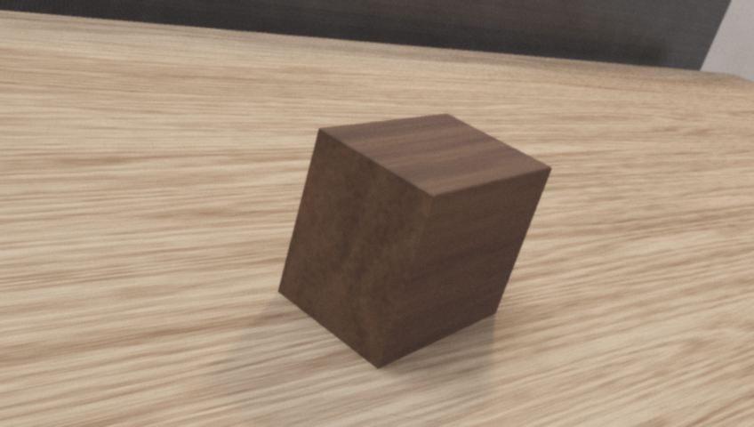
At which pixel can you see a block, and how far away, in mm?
(408, 231), 265 mm

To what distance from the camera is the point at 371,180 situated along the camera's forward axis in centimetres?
27.2

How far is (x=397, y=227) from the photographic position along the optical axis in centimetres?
26.8

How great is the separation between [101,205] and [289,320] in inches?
3.96

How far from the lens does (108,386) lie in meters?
0.24

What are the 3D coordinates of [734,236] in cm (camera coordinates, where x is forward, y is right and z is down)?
(51.5, 22.7, 1.4)

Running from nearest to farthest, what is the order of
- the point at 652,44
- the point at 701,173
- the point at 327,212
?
the point at 327,212 < the point at 701,173 < the point at 652,44

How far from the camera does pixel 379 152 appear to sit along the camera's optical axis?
0.28m

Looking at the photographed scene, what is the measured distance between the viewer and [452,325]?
0.31 metres

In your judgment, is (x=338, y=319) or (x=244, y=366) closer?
(x=244, y=366)

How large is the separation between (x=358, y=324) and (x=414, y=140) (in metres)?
0.07

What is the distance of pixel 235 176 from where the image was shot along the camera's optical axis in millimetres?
396

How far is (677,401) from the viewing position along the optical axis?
12.53 inches

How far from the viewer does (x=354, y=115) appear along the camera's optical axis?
20.82 inches

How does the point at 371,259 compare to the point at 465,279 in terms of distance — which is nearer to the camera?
the point at 371,259

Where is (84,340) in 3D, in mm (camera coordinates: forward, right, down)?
(257, -93, 40)

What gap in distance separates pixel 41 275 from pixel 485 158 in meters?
0.16

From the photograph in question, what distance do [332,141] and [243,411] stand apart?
95 millimetres
